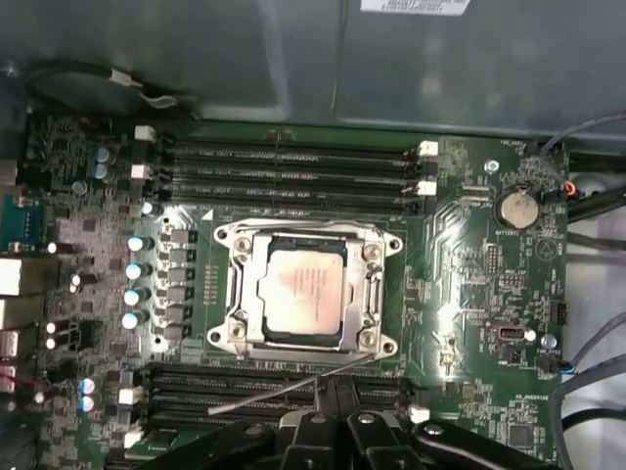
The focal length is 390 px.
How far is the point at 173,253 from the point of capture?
8.12 inches

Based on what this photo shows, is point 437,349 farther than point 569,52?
Yes

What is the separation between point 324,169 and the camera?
8.35 inches

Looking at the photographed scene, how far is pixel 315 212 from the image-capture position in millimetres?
213

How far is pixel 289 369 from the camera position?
0.210 metres

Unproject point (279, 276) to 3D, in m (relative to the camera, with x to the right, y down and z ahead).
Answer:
(-0.017, 0.020, 0.205)

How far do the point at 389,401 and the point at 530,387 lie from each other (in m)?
0.079

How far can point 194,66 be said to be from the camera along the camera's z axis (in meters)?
0.163

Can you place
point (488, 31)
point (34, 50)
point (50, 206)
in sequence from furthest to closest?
point (50, 206) > point (34, 50) > point (488, 31)

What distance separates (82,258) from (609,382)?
30.9 centimetres

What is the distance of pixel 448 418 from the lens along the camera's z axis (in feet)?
0.689

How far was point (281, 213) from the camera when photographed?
0.214 meters

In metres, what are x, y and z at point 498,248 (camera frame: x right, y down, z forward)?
(0.103, 0.005, 0.213)

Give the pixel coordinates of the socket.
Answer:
(306,291)

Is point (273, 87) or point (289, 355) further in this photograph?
point (289, 355)

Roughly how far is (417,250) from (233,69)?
13.0 centimetres

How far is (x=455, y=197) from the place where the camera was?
0.214m

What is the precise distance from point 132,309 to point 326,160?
0.134 metres
